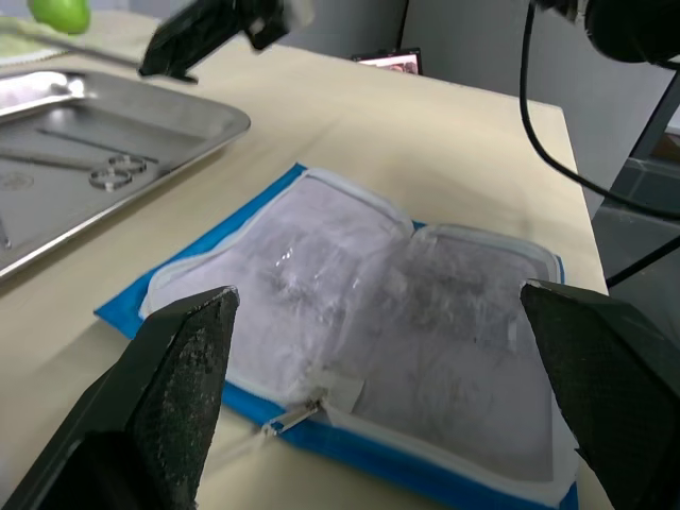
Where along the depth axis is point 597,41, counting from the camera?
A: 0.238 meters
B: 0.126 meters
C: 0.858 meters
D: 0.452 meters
A
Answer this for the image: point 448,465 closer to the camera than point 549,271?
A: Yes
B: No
A
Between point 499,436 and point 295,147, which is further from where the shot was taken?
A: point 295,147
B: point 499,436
A
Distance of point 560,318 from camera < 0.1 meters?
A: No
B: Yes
B
